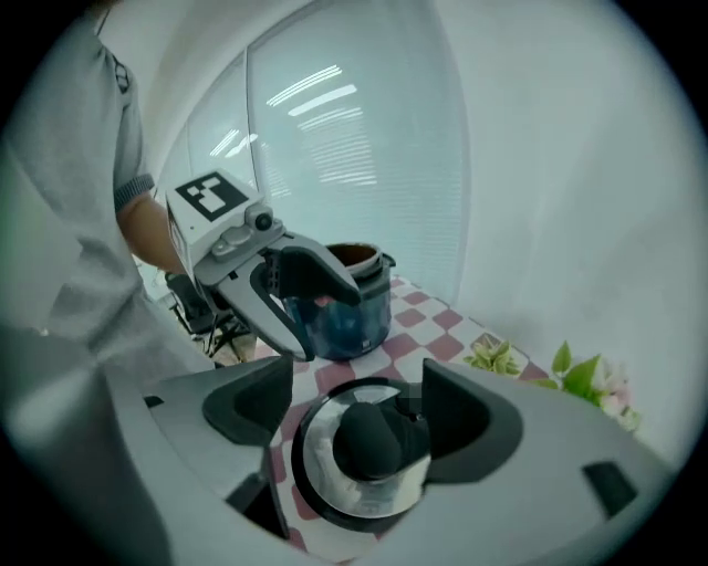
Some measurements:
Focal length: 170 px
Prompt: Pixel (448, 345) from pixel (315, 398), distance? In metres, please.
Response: 0.32 metres

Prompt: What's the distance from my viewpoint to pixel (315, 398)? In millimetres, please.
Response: 277 millimetres

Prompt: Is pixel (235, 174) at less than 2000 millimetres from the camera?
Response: yes

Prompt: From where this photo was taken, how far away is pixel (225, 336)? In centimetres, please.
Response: 138 centimetres

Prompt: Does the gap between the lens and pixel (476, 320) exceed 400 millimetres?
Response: yes

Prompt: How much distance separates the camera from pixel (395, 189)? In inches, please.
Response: 24 inches

